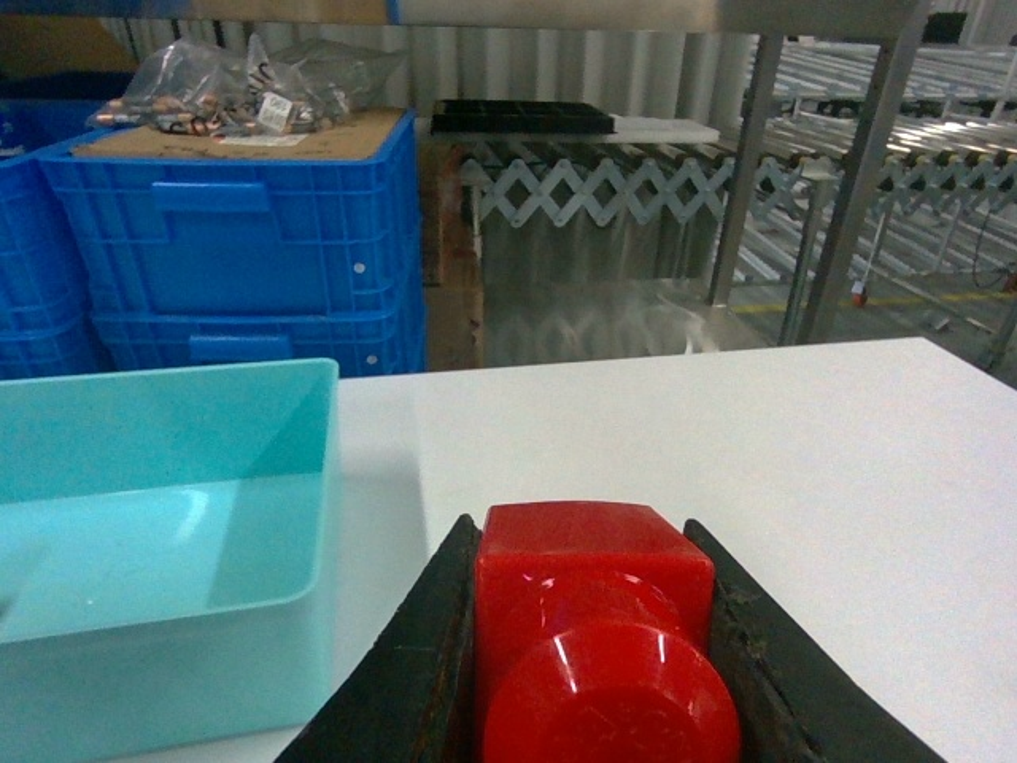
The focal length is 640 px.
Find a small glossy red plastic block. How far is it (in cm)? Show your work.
Pixel: (595, 595)
Edges: (475, 632), (707, 632)
Apparent size = 707 - 475 = 232 px
Physical size ≈ 3.0 cm
Depth = focal length · physical size / apparent size = 640 · 3.0 / 232 = 8.3 cm
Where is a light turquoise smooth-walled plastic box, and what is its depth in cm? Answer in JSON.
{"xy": [167, 496], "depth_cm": 48.2}
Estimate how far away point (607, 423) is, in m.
0.601
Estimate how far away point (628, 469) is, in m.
0.544
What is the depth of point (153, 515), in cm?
46.5
